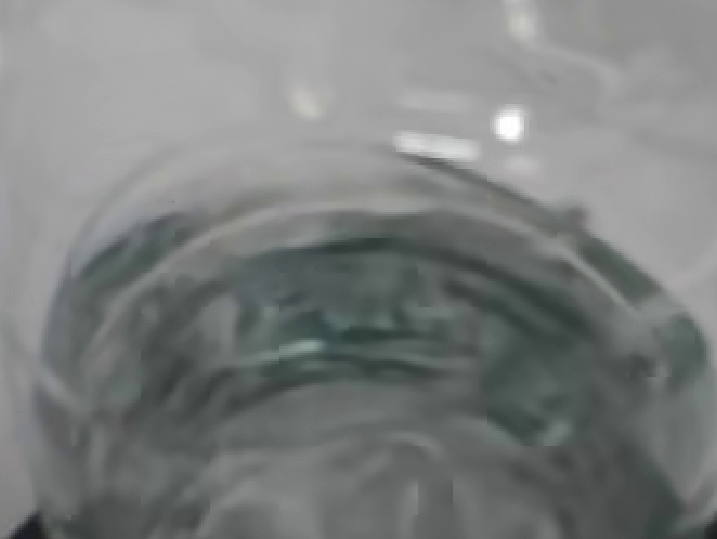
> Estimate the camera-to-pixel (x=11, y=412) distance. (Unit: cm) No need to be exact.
roughly 22 centimeters
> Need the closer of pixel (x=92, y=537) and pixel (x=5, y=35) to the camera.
pixel (x=92, y=537)
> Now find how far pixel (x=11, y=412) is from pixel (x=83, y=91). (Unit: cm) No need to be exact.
roughly 14 centimeters
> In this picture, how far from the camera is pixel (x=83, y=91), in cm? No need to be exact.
roughly 33 centimeters
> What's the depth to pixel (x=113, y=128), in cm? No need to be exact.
roughly 32 centimeters
